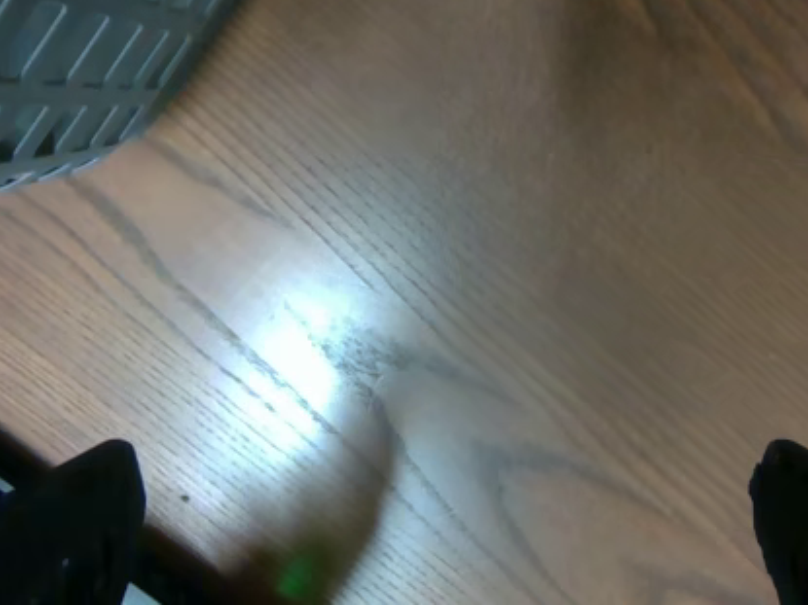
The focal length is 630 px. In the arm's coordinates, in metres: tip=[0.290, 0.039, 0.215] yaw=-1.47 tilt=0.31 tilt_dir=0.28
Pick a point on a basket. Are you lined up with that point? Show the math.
Basket: at (8, 22)
Going straight down, the gripper lands at: (463, 255)
Error right in the picture ≈ -0.117 m
Error up in the picture ≈ 0.082 m
Picture right, in the arm's axes = (cos(yaw), sin(yaw)) = (cos(-1.47), sin(-1.47)) = (0.101, -0.995)
Picture up, in the arm's axes = (-sin(yaw), cos(yaw)) = (0.995, 0.101)
Move = error right · picture right + error up · picture up = -0.117 · (0.101, -0.995) + 0.082 · (0.995, 0.101) = (0.070, 0.125) m
New position = tip + move = (0.290, 0.039) + (0.070, 0.125) = (0.360, 0.164) m
Distance to move = √(0.070² + 0.125²) = 0.143 m
Lined up (within 0.02 m)? 0.143 ≥ 0.02, so no
